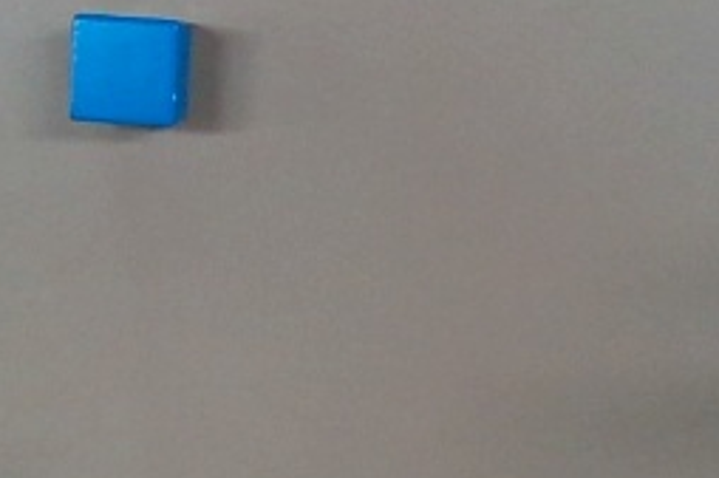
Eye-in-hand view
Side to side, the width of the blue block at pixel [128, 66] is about 5cm.
